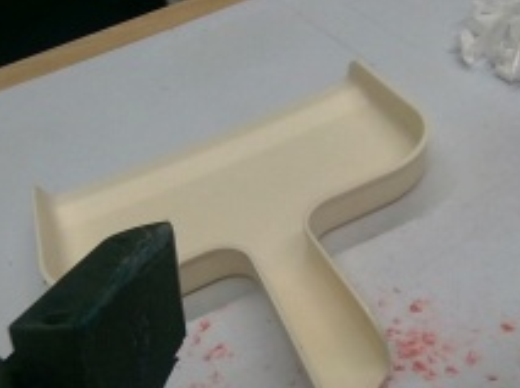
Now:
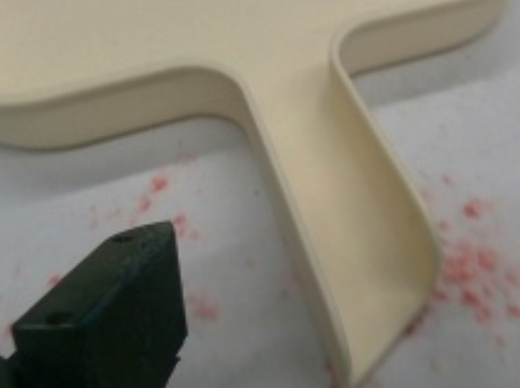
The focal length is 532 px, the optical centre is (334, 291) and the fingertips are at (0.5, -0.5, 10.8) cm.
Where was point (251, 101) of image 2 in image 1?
[255, 262]
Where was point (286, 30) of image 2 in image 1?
[277, 212]
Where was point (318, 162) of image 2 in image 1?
[307, 293]
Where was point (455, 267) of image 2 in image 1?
[407, 347]
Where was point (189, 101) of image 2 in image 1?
[220, 269]
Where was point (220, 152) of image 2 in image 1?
[242, 298]
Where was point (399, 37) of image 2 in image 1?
[351, 203]
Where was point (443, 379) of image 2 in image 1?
out of view
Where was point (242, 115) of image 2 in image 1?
[252, 272]
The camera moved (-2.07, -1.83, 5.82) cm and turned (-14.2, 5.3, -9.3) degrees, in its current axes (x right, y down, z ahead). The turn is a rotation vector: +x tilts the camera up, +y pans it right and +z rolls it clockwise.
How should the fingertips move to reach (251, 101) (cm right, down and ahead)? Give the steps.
In image 1: (255, 262)
Lens distortion: small
Corrected for the turn = (255, 262) rotated by (14.2, -5.3, 9.3) degrees = (216, 106)
Disparity in x = 216 - 251 = -35 px
Pixels from centre = 216 - 334 = -118 px
Depth = (focal length × move right - pixels from centre × move ahead) / disparity = (532 × (-2.07) - (-118) × 5.82) / (-35) = (-1101.24 - (-686.76)) / (-35) = -414.48 / (-35) = 11.8 cm
Right of the camera = (x - centre x) × depth / focal length = (251 - 334) × 11.8 / 532 = -1.8 cm
Down from the camera = (y - centre y) × depth / focal length = (101 - 291) × 11.8 / 532 = -4.2 cm
From the fingertips = (right, down, depth) - fingertips = (-1.8, -4.2, 11.8) - (0.5, -0.5, 10.8) = (-2.3, -3.7, 1.0) cm
Between the fingers? no
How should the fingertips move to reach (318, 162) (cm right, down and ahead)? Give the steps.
In image 1: (307, 293)
Lens distortion: small
Corrected for the turn = (307, 293) rotated by (14.2, -5.3, 9.3) degrees = (267, 150)
Disparity in x = 267 - 318 = -51 px
Pixels from centre = 267 - 334 = -67 px
Depth = (focal length × move right - pixels from centre × move ahead) / disparity = (532 × (-2.07) - (-67) × 5.82) / (-51) = (-1101.24 - (-389.94)) / (-51) = -711.3 / (-51) = 13.9 cm
Right of the camera = (x - centre x) × depth / focal length = (318 - 334) × 13.9 / 532 = -0.4 cm
Down from the camera = (y - centre y) × depth / focal length = (162 - 291) × 13.9 / 532 = -3.4 cm
From the fingertips = (right, down, depth) - fingertips = (-0.4, -3.4, 13.9) - (0.5, -0.5, 10.8) = (-0.9, -2.9, 3.1) cm
Between the fingers? no
